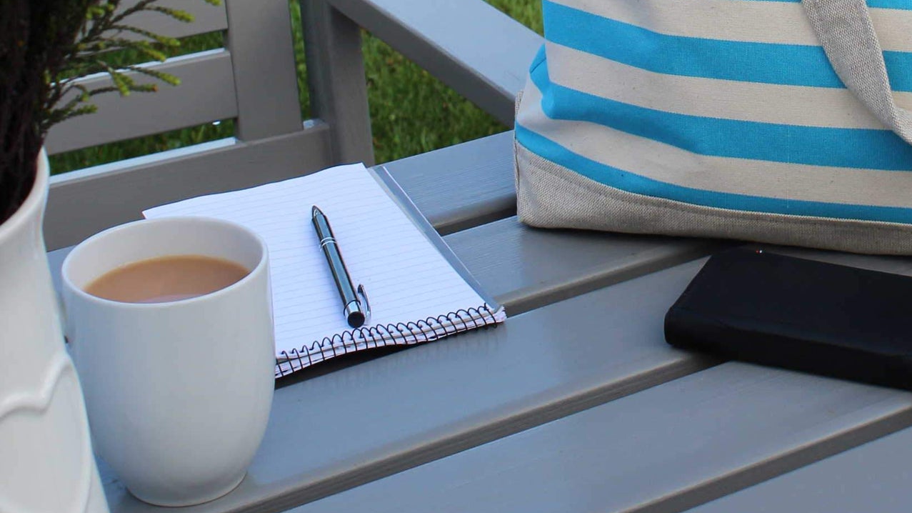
Measured from the camera, the black wallet at <841, 321> is one hundred sixteen centimetres away.
Of the silver pen at <341, 273> and the white coffee mug at <174, 361>, the one nearer the lens is the white coffee mug.
Looking through the camera, the spiral notebook at <370, 258> is about one hundred twenty-four centimetres away.
The estimated depth of the point at <860, 155> from the camera is one hundred twenty-four centimetres.
The camera sees the point at <714, 394> at a depth of one hundred thirteen centimetres.
